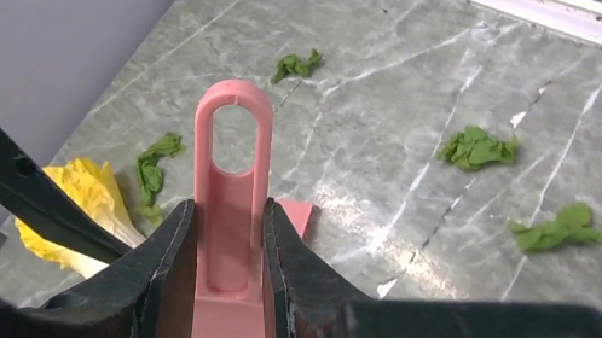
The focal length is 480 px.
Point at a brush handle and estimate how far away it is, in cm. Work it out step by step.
Pixel: (230, 198)
Edges: (195, 189), (267, 189)
Size in the image = 267 - 195 = 72 px
Actual size ~ 2.2 cm
Distance = focal length * actual size / size in the image = 480 * 2.2 / 72 = 14.7 cm
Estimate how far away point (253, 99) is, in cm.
12.8
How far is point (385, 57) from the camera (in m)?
0.516
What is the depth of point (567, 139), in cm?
40.1
